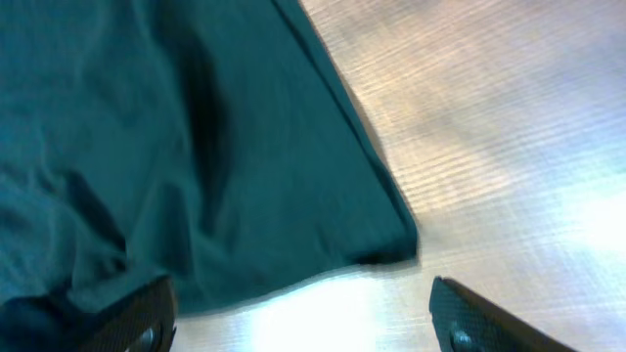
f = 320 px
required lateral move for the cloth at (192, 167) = Left.
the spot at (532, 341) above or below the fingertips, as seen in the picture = Below.
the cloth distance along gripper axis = 12.8 cm.
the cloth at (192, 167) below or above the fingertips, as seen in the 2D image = Above.
